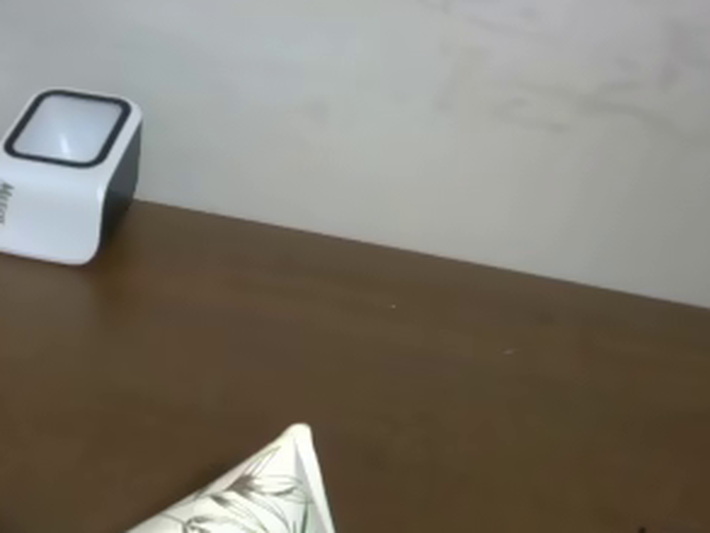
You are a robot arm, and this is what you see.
The camera depth at pixel column 13, row 524 is 30.8 centimetres.
Pixel column 454, row 69 and pixel column 585, row 359 sit about 22.2 centimetres from each other.
The z-distance from the camera to pixel column 546, row 396 is 48.3 centimetres.
From the viewpoint of this photo, pixel column 432, row 23 is 57.5 centimetres away.
The camera is separated from pixel column 304, row 505 by 28.4 centimetres.
